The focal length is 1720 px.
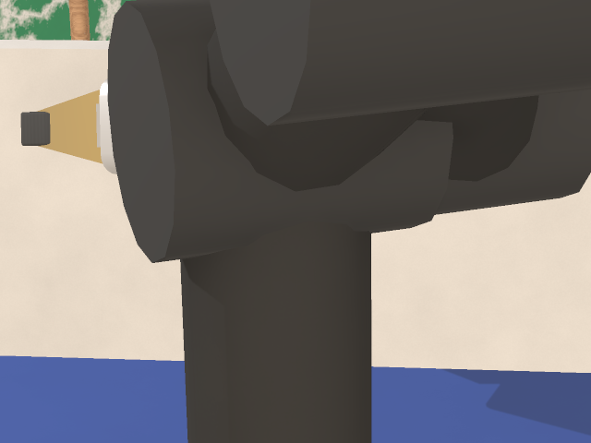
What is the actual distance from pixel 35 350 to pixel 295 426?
1.538 feet

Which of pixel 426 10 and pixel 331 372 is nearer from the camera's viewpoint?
pixel 426 10

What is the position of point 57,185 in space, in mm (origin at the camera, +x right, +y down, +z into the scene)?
(-128, -20, 924)

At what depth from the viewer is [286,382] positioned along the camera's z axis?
0.51 m

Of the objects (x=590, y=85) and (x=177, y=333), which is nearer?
(x=590, y=85)

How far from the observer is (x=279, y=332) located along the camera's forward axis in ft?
1.64

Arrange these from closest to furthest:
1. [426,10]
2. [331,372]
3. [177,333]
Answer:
[426,10], [331,372], [177,333]

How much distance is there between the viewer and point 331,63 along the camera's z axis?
0.35 m

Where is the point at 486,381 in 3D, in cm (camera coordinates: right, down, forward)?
(8.8, 7.4, 79.0)

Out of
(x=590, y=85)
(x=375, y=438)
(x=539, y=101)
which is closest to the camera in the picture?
(x=590, y=85)

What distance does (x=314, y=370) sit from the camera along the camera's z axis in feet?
1.66

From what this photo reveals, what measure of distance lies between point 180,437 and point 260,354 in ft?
0.81

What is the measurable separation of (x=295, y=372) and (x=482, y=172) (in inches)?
6.42

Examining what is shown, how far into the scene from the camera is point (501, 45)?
0.37 metres

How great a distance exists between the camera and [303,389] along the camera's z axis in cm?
50.8

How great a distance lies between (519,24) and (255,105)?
0.06 meters

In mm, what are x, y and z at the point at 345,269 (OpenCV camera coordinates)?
(15, 14, 503)

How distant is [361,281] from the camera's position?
20.18 inches

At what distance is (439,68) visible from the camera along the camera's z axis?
0.37 metres

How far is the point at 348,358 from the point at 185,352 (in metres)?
0.05

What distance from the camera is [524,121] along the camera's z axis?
0.58 m

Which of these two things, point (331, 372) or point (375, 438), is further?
point (375, 438)

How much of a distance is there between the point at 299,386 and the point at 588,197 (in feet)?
1.37
